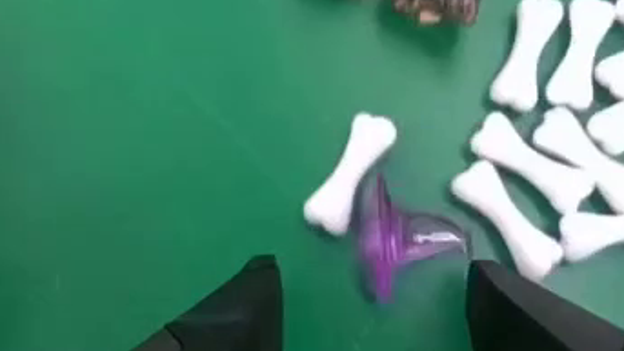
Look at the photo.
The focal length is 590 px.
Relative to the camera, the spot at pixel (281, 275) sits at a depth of 11.4 centimeters.
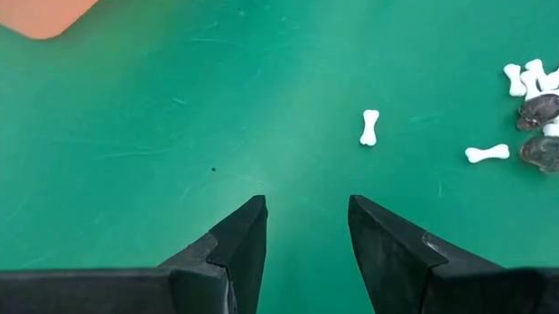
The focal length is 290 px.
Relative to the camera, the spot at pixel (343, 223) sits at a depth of 17.0 centimeters.
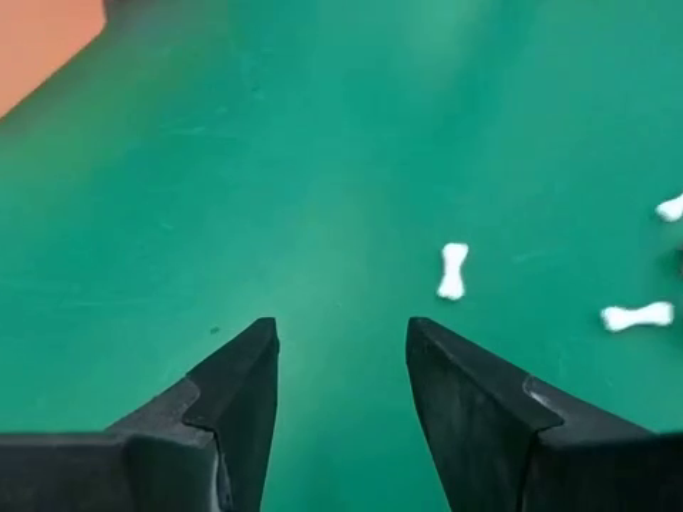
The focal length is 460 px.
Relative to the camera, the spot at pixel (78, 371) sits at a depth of 16.3 centimeters.
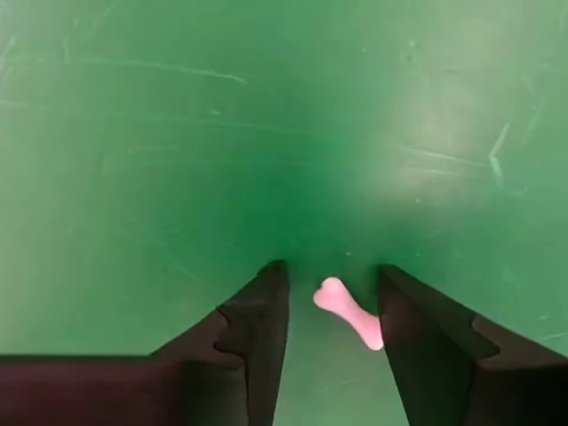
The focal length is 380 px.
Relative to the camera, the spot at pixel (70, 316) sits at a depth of 11.8 centimeters.
